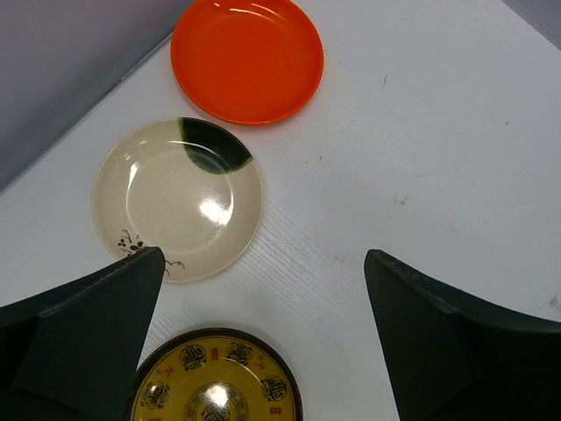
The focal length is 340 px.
Reading the photo left to right like a line of English text, do you come to the dark-patched cream plate at pixel (177, 197) before or after the photo's centre?
before
Would shoving the dark-patched cream plate at pixel (177, 197) rightward bring it closer to the middle of the picture?
yes
